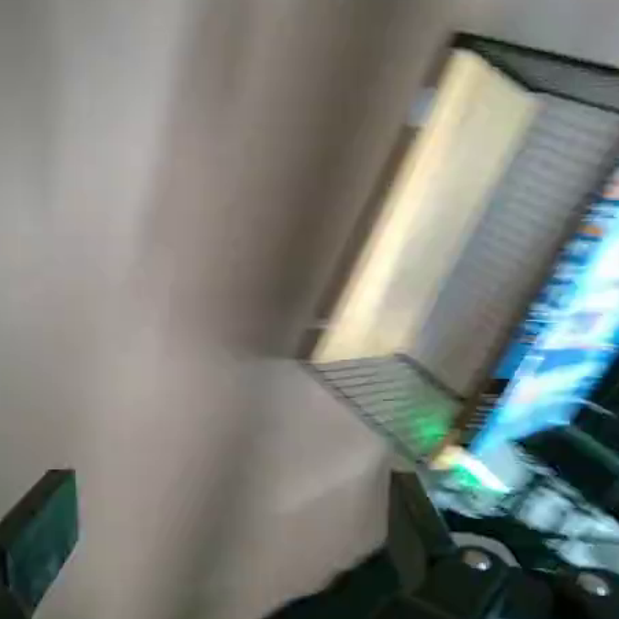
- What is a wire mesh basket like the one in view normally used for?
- Holding or storing things.
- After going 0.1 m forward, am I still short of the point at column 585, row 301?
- yes
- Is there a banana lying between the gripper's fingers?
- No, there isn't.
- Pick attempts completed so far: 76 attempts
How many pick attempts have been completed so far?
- So far, 76 pick attempts have been completed.
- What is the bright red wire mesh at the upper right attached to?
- The mesh is dark, not bright red.
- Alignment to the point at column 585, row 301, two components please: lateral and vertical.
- 0.232 m right and 0.026 m up
